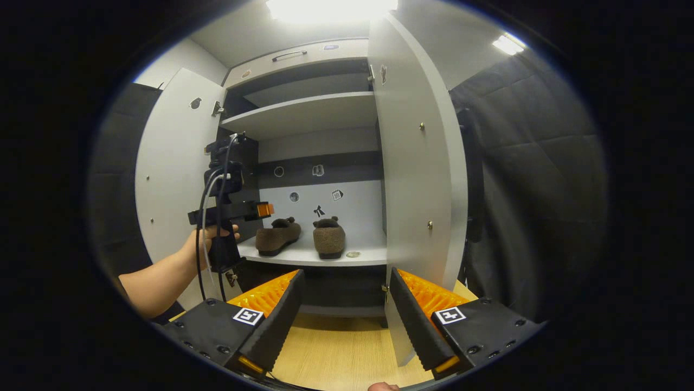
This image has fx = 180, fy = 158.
* **d(the spot at pixel 248,208, the spot at pixel 410,166) (millimetres):** 279
* **the spot at pixel 321,77 depth (millimetres):** 425
* **the spot at pixel 266,156 depth (millimetres):** 633
* **the spot at pixel 452,212 farther than the spot at pixel 264,318 by (millimetres):** 44
* **d(the spot at pixel 321,77, the spot at pixel 452,212) (millimetres):** 583
* **far object the spot at pixel 210,233 vs the spot at pixel 410,166:** spot at pixel 210,233
